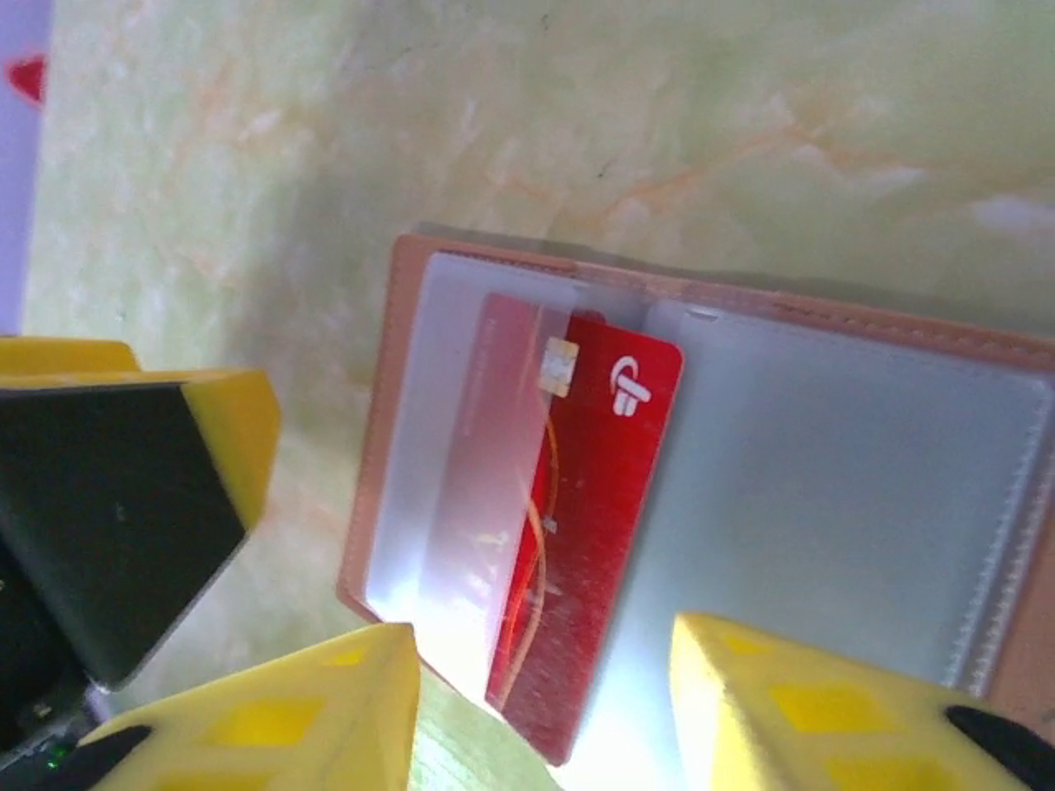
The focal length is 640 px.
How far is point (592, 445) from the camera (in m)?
0.125
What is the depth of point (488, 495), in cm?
14.4
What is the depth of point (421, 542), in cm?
16.2
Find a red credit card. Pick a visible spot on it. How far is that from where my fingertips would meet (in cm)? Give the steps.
Where the fingertips would meet: at (544, 647), depth ≈ 9.3 cm
Red credit card: at (605, 427), depth ≈ 12.3 cm
Ahead = object depth - fingertip depth = 12.3 - 9.3 = 3.0 cm
Right of the fingertips ≈ 1.2 cm
Down from the fingertips ≈ -3.1 cm
Straight-line distance = √(ahead² + right² + down²) = √(3.0² + 1.2² + (-3.1)²) = 4.5 cm
